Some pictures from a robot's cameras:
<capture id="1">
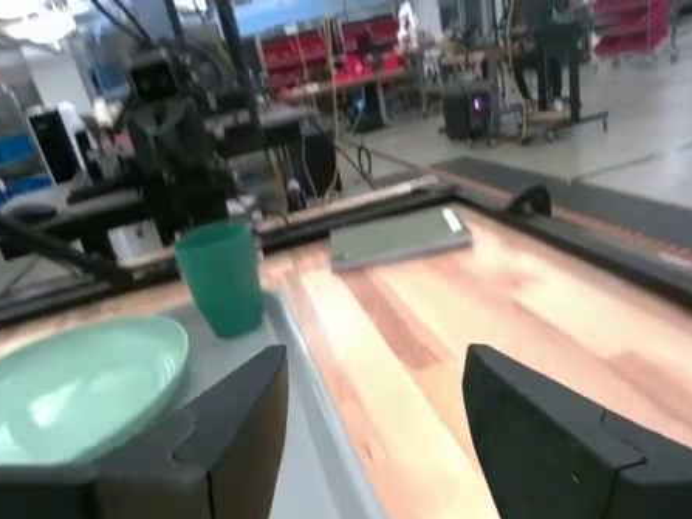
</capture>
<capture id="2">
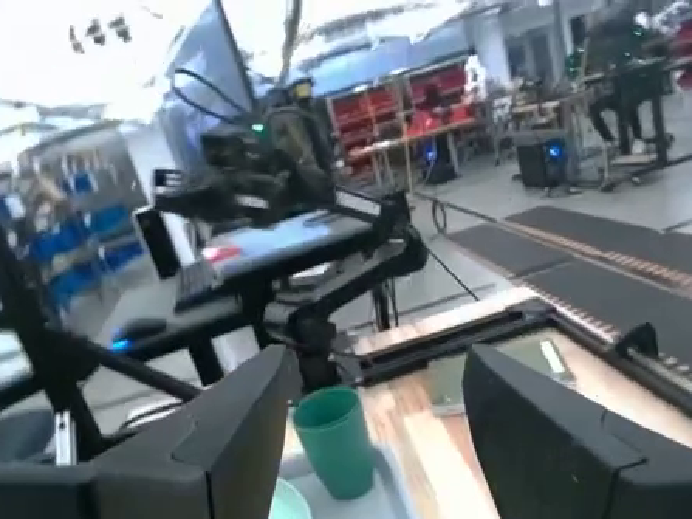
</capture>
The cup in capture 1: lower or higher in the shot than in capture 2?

higher

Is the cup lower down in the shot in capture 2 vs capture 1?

yes

